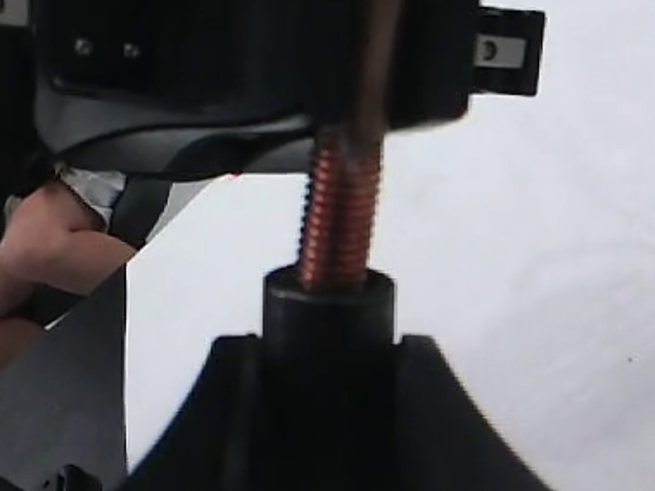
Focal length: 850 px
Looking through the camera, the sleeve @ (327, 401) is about 113mm away.
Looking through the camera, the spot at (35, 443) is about 630mm away.
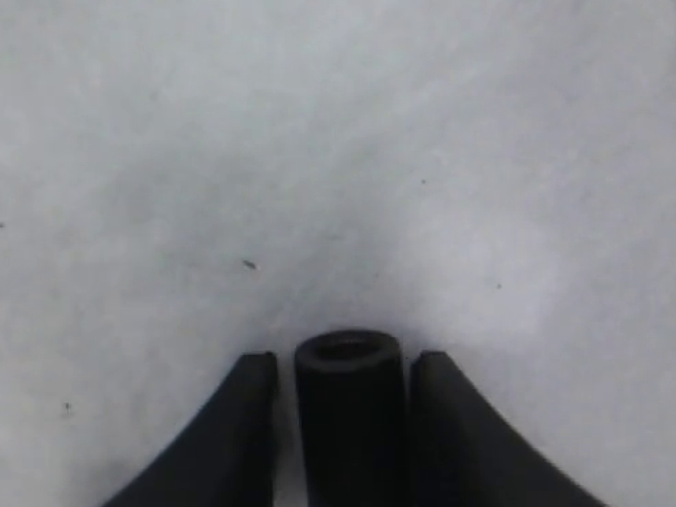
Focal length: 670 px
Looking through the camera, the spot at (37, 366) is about 120mm away.
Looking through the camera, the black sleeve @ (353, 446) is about 109mm away.
